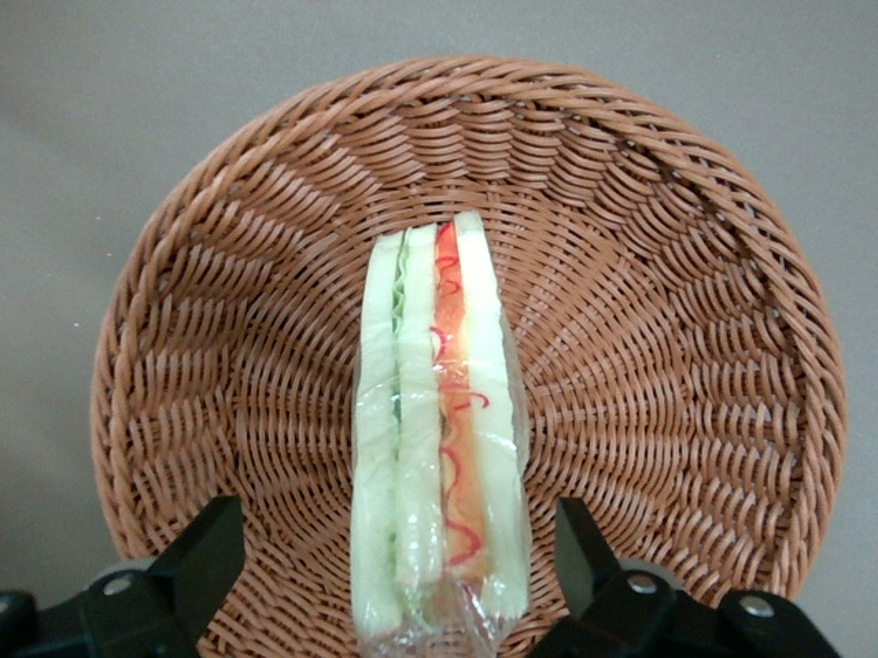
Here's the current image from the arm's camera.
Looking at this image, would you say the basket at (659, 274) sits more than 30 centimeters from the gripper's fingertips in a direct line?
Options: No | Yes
No
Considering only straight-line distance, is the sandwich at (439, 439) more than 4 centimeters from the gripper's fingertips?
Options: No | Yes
No
